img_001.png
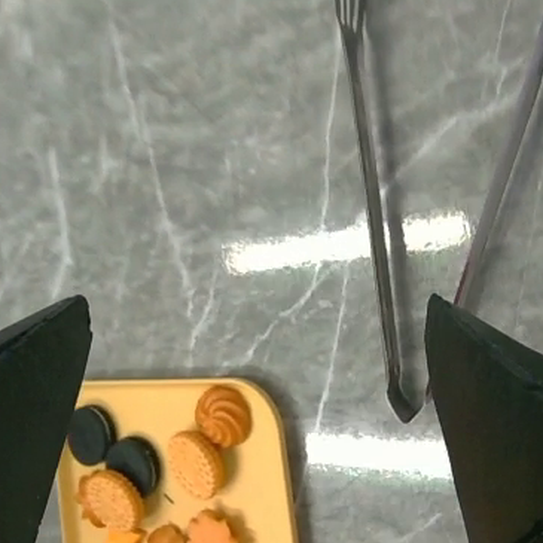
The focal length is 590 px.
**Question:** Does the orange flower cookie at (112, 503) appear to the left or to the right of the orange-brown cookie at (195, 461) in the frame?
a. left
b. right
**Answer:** a. left

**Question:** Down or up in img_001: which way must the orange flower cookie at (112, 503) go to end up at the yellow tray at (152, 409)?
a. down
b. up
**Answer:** b. up

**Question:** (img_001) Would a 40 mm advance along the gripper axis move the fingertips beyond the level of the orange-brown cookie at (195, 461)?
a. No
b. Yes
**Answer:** a. No

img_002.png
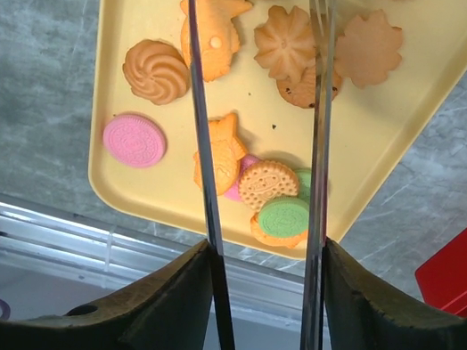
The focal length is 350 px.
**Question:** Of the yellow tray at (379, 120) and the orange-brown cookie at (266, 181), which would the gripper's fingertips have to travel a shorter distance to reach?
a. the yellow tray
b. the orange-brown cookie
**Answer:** b. the orange-brown cookie

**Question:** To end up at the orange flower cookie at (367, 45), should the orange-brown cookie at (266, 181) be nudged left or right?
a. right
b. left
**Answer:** a. right

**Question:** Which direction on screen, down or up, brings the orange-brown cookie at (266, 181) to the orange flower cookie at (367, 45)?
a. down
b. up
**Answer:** b. up

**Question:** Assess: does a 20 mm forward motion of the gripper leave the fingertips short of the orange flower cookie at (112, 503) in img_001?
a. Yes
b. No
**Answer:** a. Yes

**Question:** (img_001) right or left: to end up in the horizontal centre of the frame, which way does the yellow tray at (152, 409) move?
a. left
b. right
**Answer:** b. right

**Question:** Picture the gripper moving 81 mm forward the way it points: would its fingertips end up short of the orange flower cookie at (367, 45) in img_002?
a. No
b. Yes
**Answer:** b. Yes

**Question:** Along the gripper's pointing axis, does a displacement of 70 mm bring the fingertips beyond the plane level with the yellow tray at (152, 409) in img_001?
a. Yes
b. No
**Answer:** b. No

